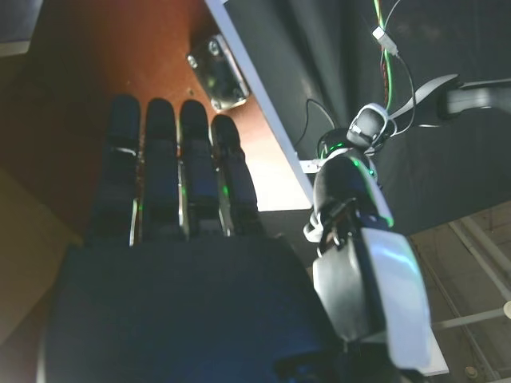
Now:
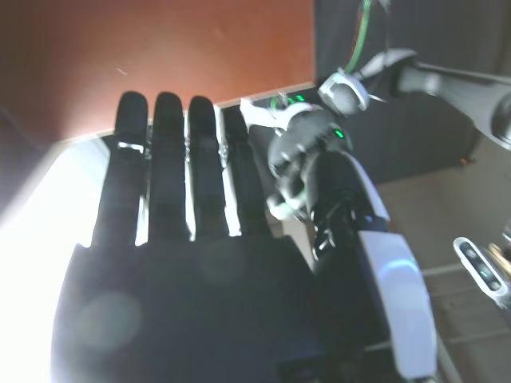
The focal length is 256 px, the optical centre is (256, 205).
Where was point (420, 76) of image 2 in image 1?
[468, 96]
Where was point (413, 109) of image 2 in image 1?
[493, 126]
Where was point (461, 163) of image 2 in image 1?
out of view
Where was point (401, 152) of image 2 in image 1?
[494, 173]
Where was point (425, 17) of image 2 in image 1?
[474, 38]
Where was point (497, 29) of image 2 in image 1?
out of view
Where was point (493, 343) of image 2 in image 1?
out of view
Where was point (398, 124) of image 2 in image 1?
[479, 145]
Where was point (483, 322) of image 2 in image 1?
out of view
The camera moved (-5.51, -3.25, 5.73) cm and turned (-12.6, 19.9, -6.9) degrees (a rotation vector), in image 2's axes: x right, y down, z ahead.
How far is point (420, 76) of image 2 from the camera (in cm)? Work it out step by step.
Match in image 1: (468, 96)
Lens distortion: too large to triangulate
Estimated depth: about 48.6 cm
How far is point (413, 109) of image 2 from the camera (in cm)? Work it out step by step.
Match in image 1: (493, 126)
Lens distortion: too large to triangulate
Estimated depth: about 91.4 cm
